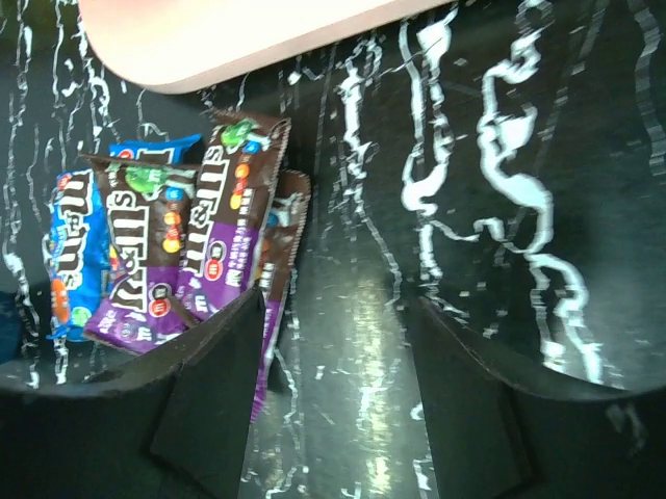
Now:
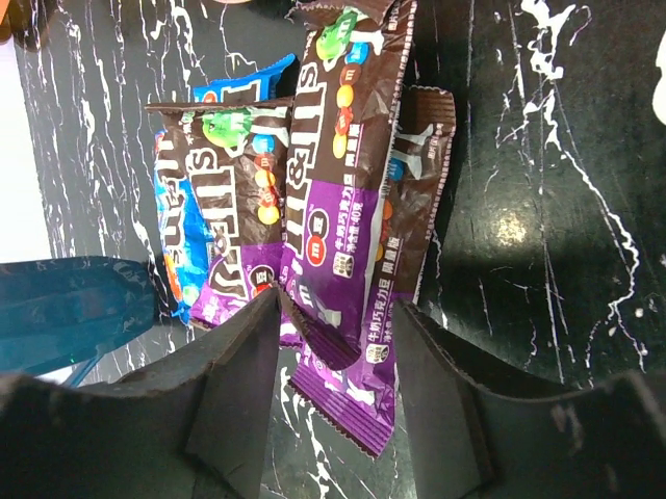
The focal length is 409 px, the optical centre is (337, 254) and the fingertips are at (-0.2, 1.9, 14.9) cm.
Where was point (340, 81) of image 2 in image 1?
[239, 161]
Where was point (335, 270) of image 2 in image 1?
[228, 282]
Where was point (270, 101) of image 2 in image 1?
[181, 165]
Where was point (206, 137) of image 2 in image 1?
[128, 183]
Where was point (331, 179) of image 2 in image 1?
[228, 222]
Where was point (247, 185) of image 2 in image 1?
[157, 222]
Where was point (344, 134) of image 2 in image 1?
[240, 194]
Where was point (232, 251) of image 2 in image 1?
[139, 270]
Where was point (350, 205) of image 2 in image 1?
[242, 238]
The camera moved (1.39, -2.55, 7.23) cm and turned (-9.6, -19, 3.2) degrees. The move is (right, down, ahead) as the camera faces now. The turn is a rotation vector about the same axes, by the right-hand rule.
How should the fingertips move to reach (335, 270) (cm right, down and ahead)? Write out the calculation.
Same point in image 1: (228, 282)
Lens distortion: small
With the camera's turn undone = (228, 282) rotated by (9.6, 19, -3.2) degrees = (366, 215)
Disparity in y = 215 - 270 = -55 px
Pixels from centre = 215 - 254 = -39 px
Depth = (focal length * move down - pixels from centre * move ahead) / disparity = (409 * (-2.55) - (-39) * 7.23) / (-55) = (-1042.95 - (-281.97)) / (-55) = -760.98 / (-55) = 13.8 cm
Right of the camera = (x - centre x) * depth / focal length = (335 - 337) * 13.8 / 409 = -0.1 cm
Down from the camera = (y - centre y) * depth / focal length = (270 - 254) * 13.8 / 409 = 0.5 cm
Offset = (right, down, depth) - fingertips = (-0.1, 0.5, 13.8) - (-0.2, 1.9, 14.9) = (0.1, -1.4, -1.1) cm
Would closing now pinch that exact spot? maybe
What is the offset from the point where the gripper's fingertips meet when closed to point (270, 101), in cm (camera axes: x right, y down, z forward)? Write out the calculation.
Same point in image 1: (181, 165)
Lens distortion: small
With the camera's turn undone = (181, 165) rotated by (9.6, 19, -3.2) degrees = (314, 103)
Disparity in x = 314 - 270 = 44 px
Pixels from centre = 314 - 337 = -23 px
Depth = (focal length * move right - pixels from centre * move ahead) / disparity = (409 * 1.39 - (-23) * 7.23) / 44 = (568.51 - (-166.29)) / 44 = 734.8 / 44 = 16.7 cm
Right of the camera = (x - centre x) * depth / focal length = (270 - 337) * 16.7 / 409 = -2.7 cm
Down from the camera = (y - centre y) * depth / focal length = (101 - 254) * 16.7 / 409 = -6.2 cm
Offset = (right, down, depth) - fingertips = (-2.7, -6.2, 16.7) - (-0.2, 1.9, 14.9) = (-2.5, -8.1, 1.8) cm
Would closing now pinch that exact spot? no
